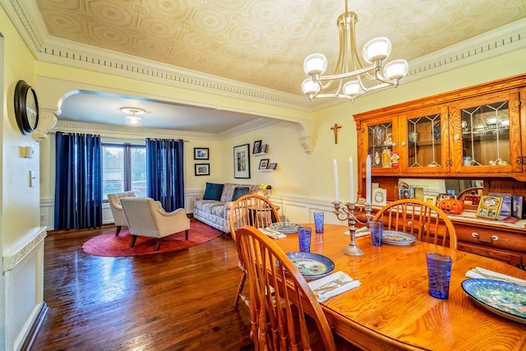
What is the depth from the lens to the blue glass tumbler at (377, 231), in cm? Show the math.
Edge pixels: (376, 221), (376, 246)
Actual span across the line of sight ~ 15.4 cm
Span in the image = 246 - 221 = 25 px
Focal length ~ 230 px
Depth = focal length * actual span / span in the image = 230 * 15.4 / 25 = 141.7 cm
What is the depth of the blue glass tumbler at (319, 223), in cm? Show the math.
Edge pixels: (318, 211), (318, 233)
Actual span across the line of sight ~ 16.5 cm
Span in the image = 233 - 211 = 22 px
Depth = focal length * actual span / span in the image = 230 * 16.5 / 22 = 172.5 cm
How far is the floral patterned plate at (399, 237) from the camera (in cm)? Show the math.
Edge pixels: (382, 236), (416, 240)
Actual span across the line of sight ~ 22.3 cm
Span in the image = sqrt((416 - 382)**2 + (240 - 236)**2) = 34 px
Depth = focal length * actual span / span in the image = 230 * 22.3 / 34 = 150.9 cm
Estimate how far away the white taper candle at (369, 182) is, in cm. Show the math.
Edge pixels: (368, 154), (368, 204)
Actual span across the line of sight ~ 27.4 cm
Span in the image = 204 - 154 = 50 px
Depth = focal length * actual span / span in the image = 230 * 27.4 / 50 = 126.0 cm
